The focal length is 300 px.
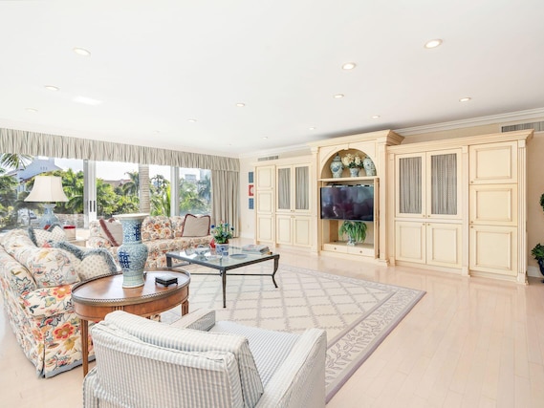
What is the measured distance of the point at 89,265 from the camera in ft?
8.07

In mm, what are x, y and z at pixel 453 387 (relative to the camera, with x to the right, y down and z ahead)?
(1184, 1196, 1936)

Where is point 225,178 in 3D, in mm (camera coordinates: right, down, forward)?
(-1300, -718, 8352)

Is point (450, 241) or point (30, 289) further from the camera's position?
point (450, 241)

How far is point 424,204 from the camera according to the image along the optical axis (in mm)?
4943

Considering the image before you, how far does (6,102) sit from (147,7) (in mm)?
3246

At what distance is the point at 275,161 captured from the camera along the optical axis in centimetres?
707

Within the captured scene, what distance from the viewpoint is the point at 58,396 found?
1910 millimetres

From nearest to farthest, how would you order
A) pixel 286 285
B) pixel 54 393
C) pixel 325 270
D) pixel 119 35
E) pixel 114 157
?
pixel 54 393, pixel 119 35, pixel 286 285, pixel 325 270, pixel 114 157

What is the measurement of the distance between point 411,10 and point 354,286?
3160 mm

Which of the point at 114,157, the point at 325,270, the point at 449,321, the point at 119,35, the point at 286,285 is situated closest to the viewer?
the point at 119,35

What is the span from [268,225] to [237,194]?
179 centimetres

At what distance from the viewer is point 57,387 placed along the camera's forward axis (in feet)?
6.57

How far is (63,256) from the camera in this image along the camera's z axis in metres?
2.31

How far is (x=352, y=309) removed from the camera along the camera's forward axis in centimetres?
326

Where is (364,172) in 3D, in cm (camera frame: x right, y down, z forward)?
(186, -63, 596)

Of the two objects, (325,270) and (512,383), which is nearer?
(512,383)

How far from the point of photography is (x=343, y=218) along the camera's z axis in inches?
230

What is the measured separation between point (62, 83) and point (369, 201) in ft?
15.7

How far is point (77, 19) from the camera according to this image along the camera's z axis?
215cm

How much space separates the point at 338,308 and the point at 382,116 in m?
3.02

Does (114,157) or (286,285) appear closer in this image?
(286,285)

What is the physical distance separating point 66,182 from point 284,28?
5.45 m
